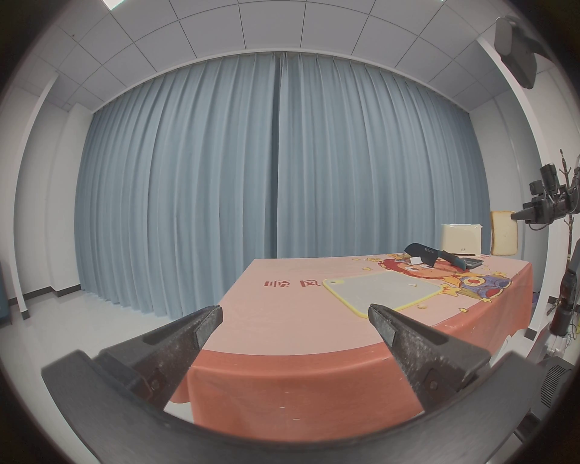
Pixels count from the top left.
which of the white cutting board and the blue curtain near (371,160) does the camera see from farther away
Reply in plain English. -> Of the white cutting board and the blue curtain near (371,160), the camera is farther from the blue curtain.
